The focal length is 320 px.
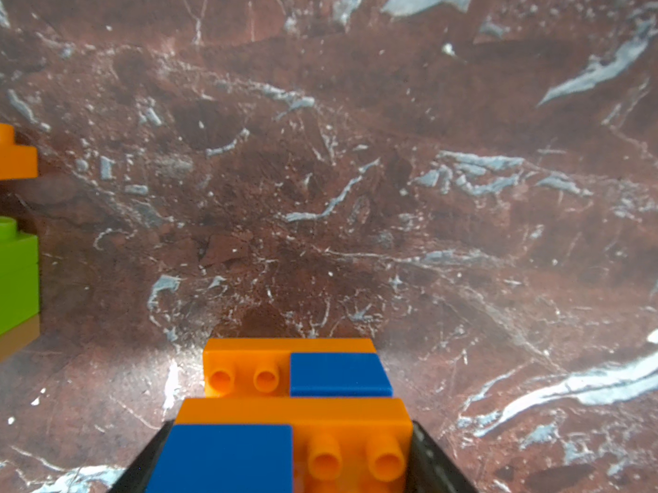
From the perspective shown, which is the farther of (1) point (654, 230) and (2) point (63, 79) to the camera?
(1) point (654, 230)

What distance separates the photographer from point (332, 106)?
0.349 feet

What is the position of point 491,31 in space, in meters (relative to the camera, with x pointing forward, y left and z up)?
(0.107, -0.049, 0.062)

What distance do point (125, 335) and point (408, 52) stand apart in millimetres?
138

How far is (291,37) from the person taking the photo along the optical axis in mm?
100

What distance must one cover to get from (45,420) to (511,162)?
8.08 inches

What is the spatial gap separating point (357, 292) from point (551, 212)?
0.07 m

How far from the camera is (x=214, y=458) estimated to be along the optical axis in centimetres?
7.0

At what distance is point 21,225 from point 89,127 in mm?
43

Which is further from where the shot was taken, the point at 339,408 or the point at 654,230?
the point at 654,230

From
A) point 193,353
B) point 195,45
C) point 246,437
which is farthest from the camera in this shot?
point 193,353

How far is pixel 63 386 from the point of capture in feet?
0.38

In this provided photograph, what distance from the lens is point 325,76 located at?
4.09 inches

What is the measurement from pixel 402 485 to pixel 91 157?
13.5cm

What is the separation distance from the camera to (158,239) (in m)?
0.11

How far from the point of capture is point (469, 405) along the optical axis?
0.456 feet

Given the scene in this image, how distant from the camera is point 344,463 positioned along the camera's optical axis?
3.35 inches

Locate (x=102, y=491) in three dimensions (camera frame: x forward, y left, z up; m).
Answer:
(0.130, 0.103, -0.104)

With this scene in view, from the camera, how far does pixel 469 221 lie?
12.1cm

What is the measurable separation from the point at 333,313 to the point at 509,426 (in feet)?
0.30

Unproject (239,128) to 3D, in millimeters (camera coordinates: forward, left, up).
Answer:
(104, 30, 37)

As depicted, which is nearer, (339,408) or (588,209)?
(339,408)

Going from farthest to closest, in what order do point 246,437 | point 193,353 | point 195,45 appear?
point 193,353
point 195,45
point 246,437
